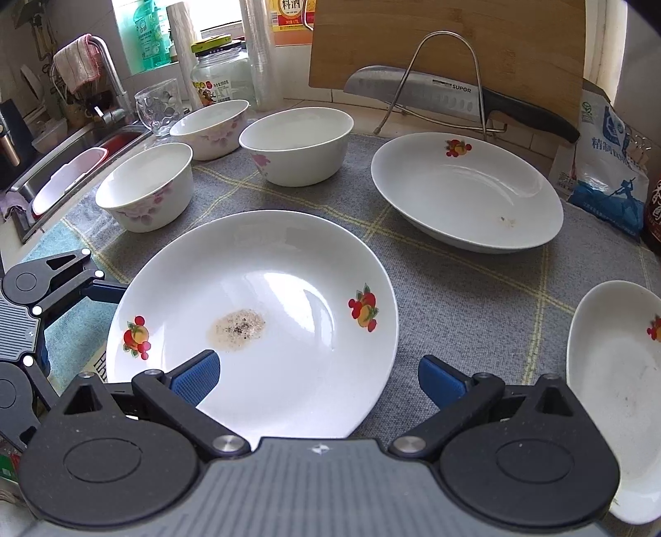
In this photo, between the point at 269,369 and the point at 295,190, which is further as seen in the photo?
the point at 295,190

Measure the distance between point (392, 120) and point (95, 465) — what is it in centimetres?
46.7

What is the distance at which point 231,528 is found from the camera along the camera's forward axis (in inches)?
1.32

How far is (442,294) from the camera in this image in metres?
0.20

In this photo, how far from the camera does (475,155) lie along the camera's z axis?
0.29 metres

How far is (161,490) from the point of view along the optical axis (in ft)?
0.12

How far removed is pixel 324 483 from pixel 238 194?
0.980ft

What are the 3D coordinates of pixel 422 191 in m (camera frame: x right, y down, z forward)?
(0.097, -0.087, 0.272)

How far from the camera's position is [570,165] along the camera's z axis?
0.26 m

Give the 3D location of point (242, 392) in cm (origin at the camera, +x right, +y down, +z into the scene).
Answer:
(-4.5, 6.3, 16.8)

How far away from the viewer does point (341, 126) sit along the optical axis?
0.940 ft

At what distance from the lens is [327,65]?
339 millimetres

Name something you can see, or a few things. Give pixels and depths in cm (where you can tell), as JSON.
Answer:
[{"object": "knife", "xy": [446, 96], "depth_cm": 29.1}, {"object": "big plate", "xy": [264, 314], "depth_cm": 20.0}, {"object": "tap", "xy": [117, 83], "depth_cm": 50.3}, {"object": "sink", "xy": [49, 169]}]

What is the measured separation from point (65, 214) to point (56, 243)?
0.09m

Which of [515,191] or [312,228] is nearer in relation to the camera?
[312,228]

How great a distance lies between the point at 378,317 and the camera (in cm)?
16.8

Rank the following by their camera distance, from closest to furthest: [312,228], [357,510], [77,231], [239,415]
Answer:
[357,510] < [239,415] < [312,228] < [77,231]

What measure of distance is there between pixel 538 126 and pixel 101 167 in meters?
0.66
